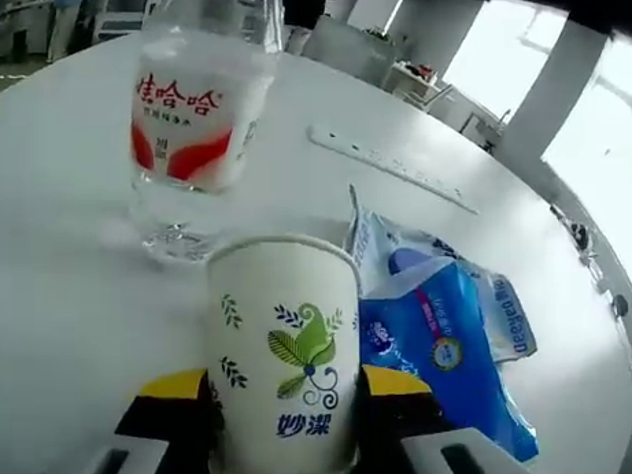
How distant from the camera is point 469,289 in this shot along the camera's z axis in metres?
0.147

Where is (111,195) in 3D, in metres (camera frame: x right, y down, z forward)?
(-0.140, -0.030, 0.162)

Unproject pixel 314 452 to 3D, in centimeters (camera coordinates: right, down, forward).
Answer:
(0.2, 6.8, 7.3)

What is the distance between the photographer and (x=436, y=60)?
370.1 centimetres

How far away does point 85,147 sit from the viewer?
18.0 centimetres

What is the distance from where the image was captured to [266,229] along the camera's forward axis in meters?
0.201

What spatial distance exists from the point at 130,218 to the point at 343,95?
1.729 feet

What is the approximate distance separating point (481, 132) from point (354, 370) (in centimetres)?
311.6

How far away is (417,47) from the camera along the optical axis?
4.173 meters

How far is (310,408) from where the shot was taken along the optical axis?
0.079m

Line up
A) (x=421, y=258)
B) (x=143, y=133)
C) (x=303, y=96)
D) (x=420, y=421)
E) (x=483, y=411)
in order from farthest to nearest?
(x=303, y=96), (x=421, y=258), (x=483, y=411), (x=143, y=133), (x=420, y=421)

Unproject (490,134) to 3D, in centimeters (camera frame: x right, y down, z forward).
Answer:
(174.4, -99.9, 235.4)

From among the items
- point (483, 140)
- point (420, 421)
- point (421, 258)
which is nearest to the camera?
point (420, 421)

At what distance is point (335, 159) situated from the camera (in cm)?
32.1

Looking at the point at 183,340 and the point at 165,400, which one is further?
the point at 183,340

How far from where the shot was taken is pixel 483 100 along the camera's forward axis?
111.95 inches

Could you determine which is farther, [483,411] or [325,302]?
[483,411]

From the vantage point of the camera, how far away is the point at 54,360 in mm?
84

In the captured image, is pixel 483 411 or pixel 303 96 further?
pixel 303 96

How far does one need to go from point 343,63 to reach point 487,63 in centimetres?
292.2

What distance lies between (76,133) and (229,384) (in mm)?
262

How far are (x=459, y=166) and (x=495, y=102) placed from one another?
311.1cm

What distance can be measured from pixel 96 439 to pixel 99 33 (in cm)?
291.8
